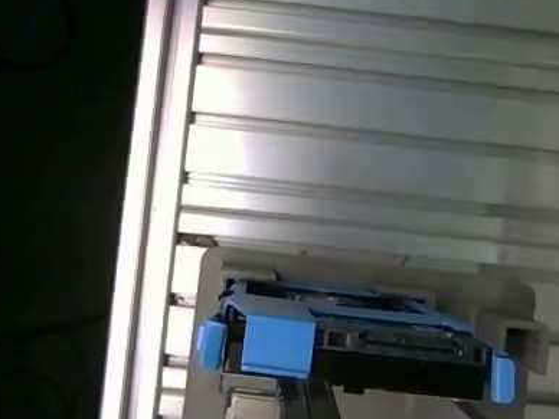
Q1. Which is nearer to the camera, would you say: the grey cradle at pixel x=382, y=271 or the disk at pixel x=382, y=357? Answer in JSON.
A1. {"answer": "disk"}

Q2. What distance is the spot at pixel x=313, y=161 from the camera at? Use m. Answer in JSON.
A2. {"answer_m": 0.376}

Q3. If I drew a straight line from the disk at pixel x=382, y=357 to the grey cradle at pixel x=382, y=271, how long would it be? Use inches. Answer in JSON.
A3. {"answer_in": 6.2}

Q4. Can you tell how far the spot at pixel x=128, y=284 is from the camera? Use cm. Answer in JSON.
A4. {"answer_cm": 37.1}

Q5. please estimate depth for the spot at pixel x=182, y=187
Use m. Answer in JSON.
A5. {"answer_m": 0.374}

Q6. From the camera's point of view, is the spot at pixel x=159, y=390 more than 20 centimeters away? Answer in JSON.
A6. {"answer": true}

